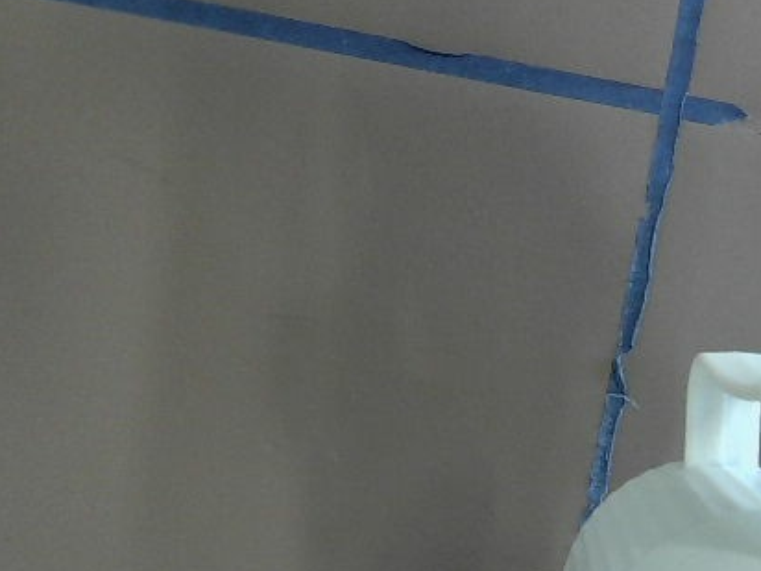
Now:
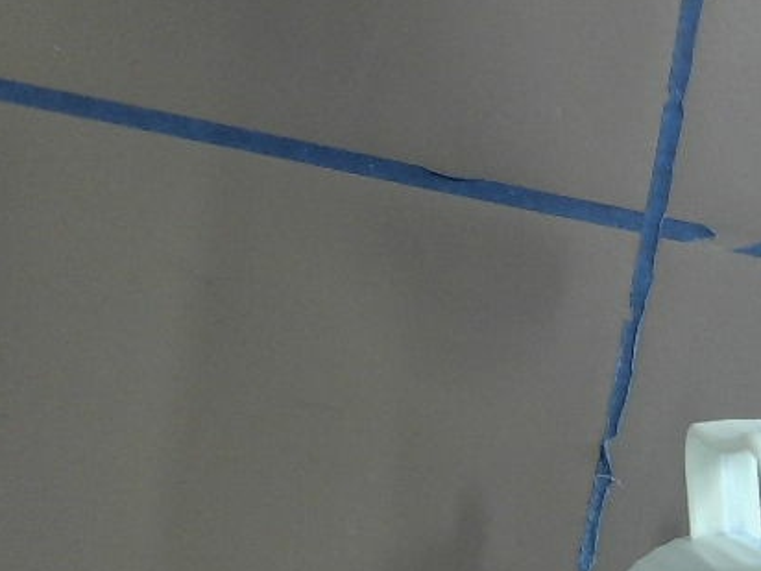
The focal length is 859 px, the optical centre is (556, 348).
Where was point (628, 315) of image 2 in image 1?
[645, 211]
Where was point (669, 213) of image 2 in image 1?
[692, 91]
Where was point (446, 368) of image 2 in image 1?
[436, 275]
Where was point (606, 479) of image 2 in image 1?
[620, 399]
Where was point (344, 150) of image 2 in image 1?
[314, 24]
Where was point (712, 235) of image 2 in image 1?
[743, 116]
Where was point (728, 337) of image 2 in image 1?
out of view
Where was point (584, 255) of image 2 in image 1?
[593, 143]
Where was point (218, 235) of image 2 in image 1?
[176, 126]
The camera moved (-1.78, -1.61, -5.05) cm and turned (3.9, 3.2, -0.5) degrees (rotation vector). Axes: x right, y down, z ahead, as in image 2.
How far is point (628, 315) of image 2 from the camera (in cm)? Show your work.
Match in image 1: (645, 211)
Lens distortion: small
With the camera's turn undone = (645, 211) rotated by (-3.9, -3.2, 0.5) degrees = (597, 271)
Disparity in y = 271 - 315 = -44 px
Pixels from centre = 271 - 348 = -77 px
Depth = (focal length * move down - pixels from centre * move ahead) / disparity = (859 * (-1.61) - (-77) * (-5.05)) / (-44) = (-1382.99 - 388.85) / (-44) = -1771.84 / (-44) = 40.3 cm
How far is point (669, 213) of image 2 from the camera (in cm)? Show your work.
Match in image 1: (692, 91)
Lens distortion: small
With the camera's turn undone = (692, 91) rotated by (-3.9, -3.2, 0.5) degrees = (643, 156)
Disparity in y = 156 - 213 = -57 px
Pixels from centre = 156 - 348 = -192 px
Depth = (focal length * move down - pixels from centre * move ahead) / disparity = (859 * (-1.61) - (-192) * (-5.05)) / (-57) = (-1382.99 - 969.6) / (-57) = -2352.59 / (-57) = 41.3 cm
